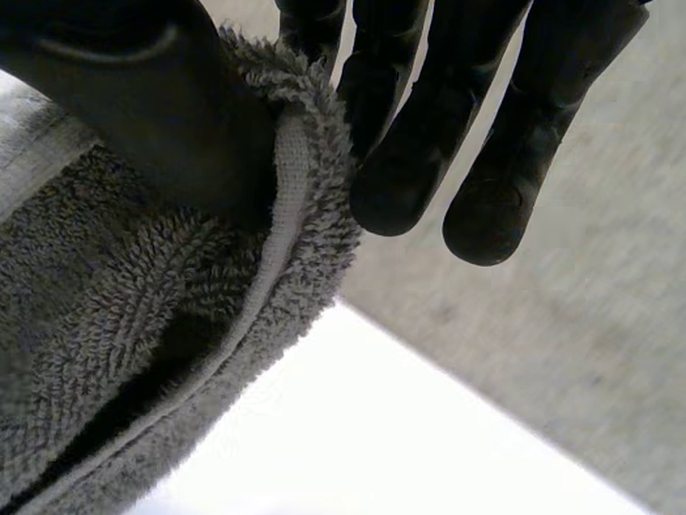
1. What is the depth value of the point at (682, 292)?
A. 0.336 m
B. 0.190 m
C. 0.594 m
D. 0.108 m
C
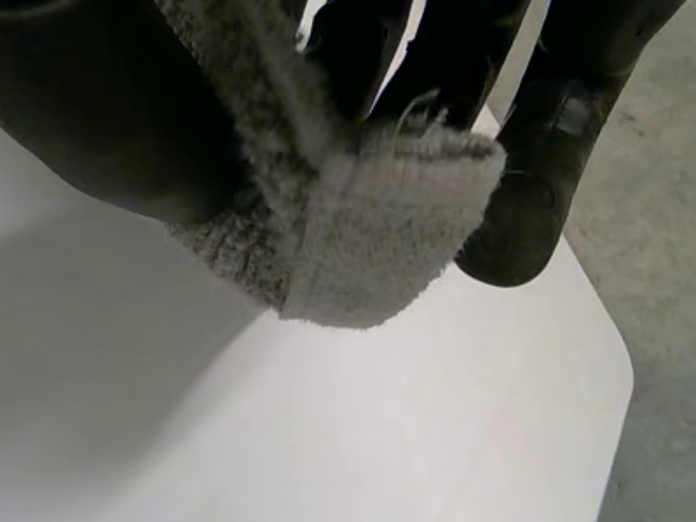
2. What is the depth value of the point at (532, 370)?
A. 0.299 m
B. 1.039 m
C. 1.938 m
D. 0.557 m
D
